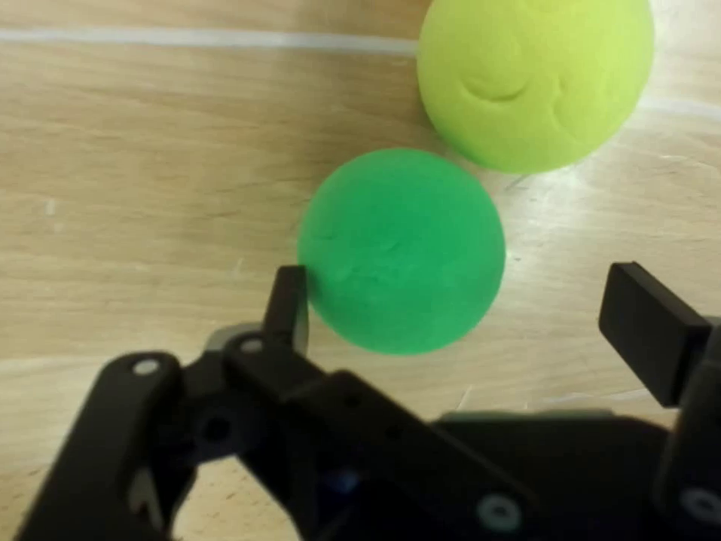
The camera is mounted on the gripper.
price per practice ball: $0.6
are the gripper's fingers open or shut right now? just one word open
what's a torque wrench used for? it's used to tighten bolts or nuts to a specific torque.
camera to the green ball at <402, 252> distance pls
(in meters) Return JSON. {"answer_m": 0.136}
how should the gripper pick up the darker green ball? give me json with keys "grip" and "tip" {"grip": "close gently on opposite sides of the ball", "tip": "centre it between the fingers first so it doesn't roll away"}
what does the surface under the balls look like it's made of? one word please wood
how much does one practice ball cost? one practice ball costs $0.6.
